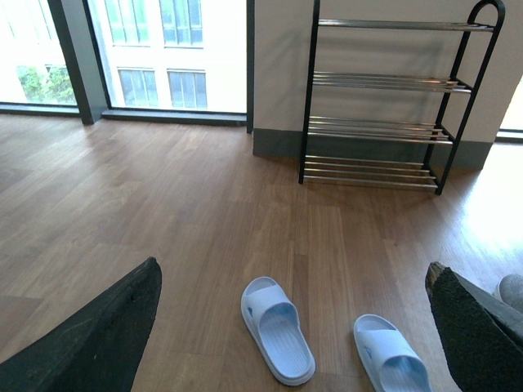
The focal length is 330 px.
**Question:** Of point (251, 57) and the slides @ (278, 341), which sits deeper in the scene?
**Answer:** Point (251, 57), I'd say.

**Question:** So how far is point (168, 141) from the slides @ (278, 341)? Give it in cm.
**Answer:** About 113.1 cm.

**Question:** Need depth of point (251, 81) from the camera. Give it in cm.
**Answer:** I'd say 145.3 cm.

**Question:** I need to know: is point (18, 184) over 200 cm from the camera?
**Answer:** No

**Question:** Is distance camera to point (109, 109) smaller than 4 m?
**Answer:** Yes

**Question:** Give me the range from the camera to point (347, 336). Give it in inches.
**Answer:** About 25.9 in from the camera.

